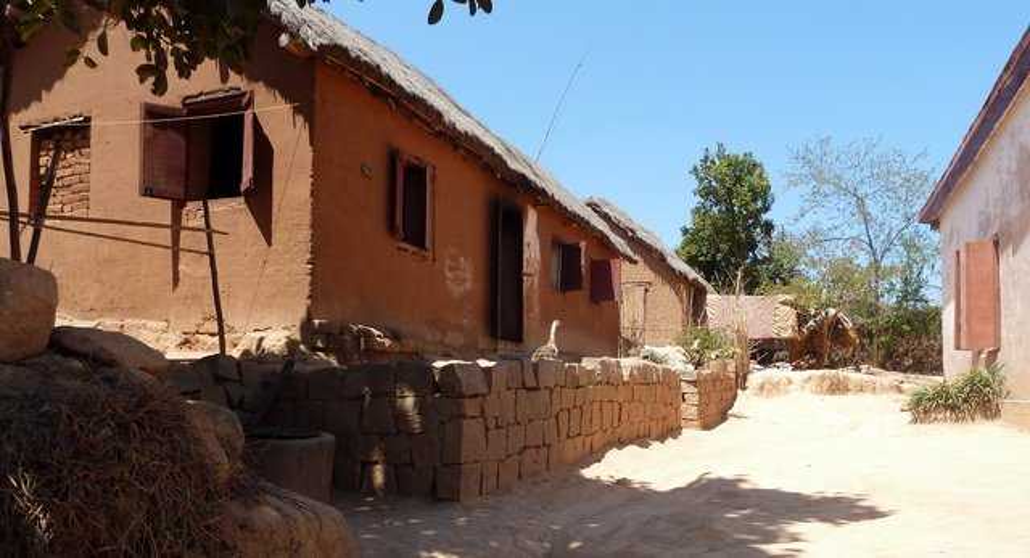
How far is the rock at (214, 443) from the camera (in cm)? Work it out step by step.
Opposite edges: (187, 400), (230, 479)
Actual size: about 36.5 cm
Apparent size = sqrt((230 - 187)^2 + (479 - 400)^2) = 90 px
Focal length: about 910 px
Depth = focal length * actual size / apparent size = 910 * 36.5 / 90 = 369.1 cm
